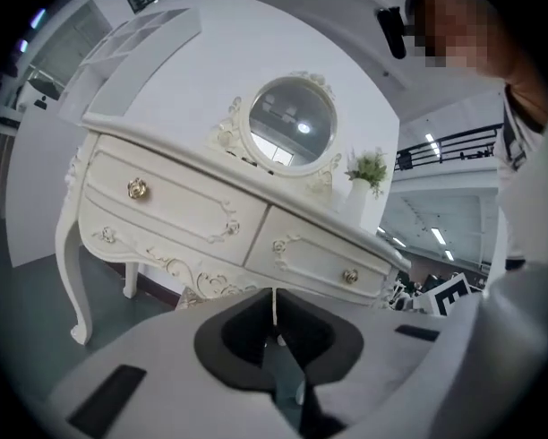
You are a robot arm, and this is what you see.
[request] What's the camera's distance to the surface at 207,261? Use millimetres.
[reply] 202 mm
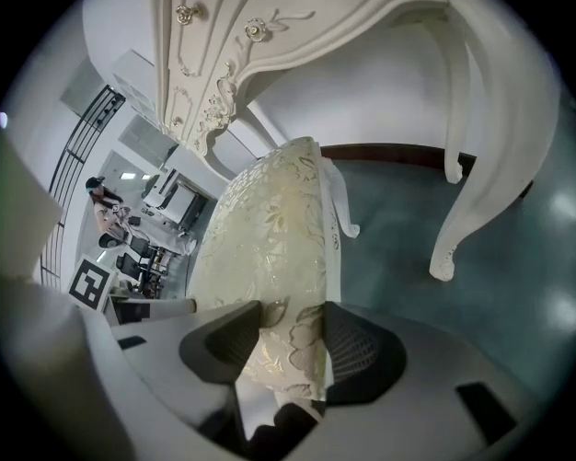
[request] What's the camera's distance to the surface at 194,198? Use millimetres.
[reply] 2562 mm
